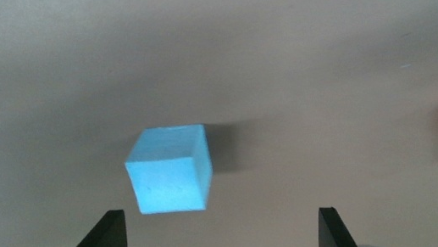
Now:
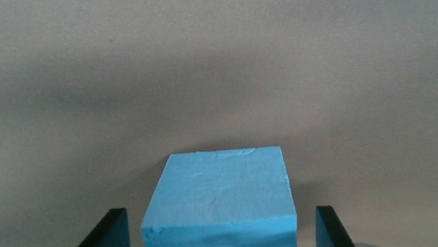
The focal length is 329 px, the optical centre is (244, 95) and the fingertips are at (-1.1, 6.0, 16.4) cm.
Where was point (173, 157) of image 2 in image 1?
[146, 128]
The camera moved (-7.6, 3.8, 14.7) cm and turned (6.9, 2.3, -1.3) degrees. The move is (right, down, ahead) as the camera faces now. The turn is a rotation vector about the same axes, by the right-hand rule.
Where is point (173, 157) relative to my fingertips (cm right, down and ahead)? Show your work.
Same point in image 1: (146, 128)
Lens distortion: small
Corrected for the turn = (146, 128) rotated by (-6.9, -2.3, 1.3) degrees = (128, 167)
Shift in x = 128 - 173 = -45 px
Pixels from centre = 128 - 244 = -116 px
Depth = (focal length · move right - pixels from centre · move ahead) / shift = (329 · (-7.6) - (-116) · 14.7) / (-45) = (-2500.4 - (-1705.2)) / (-45) = -795.2 / (-45) = 17.7 cm
Right of the camera = (x - centre x) · depth / focal length = (173 - 244) · 17.7 / 329 = -3.8 cm
Down from the camera = (y - centre y) · depth / focal length = (157 - 95) · 17.7 / 329 = 3.3 cm
Offset = (right, down, depth) - fingertips = (-3.8, 3.3, 17.7) - (-1.1, 6.0, 16.4) = (-2.7, -2.7, 1.3) cm
Would closing now pinch that exact spot? no
